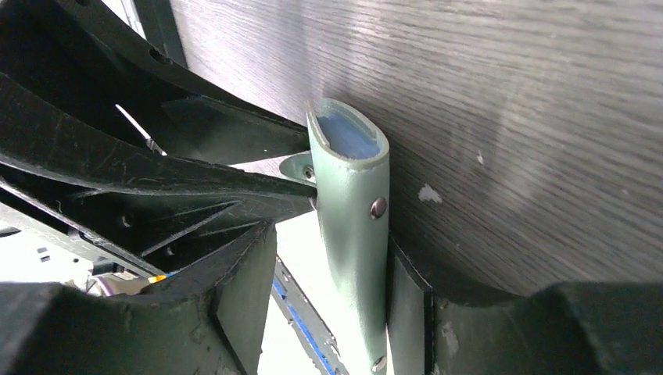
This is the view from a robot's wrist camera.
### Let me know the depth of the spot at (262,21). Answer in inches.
7.4 in.

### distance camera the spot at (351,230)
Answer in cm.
10.6 cm.

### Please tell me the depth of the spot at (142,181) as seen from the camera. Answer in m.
0.111 m.

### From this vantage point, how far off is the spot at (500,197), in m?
0.094 m.

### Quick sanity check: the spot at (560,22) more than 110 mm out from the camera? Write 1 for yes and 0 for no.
0

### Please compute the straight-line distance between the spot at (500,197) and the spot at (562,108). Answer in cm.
2.9 cm.

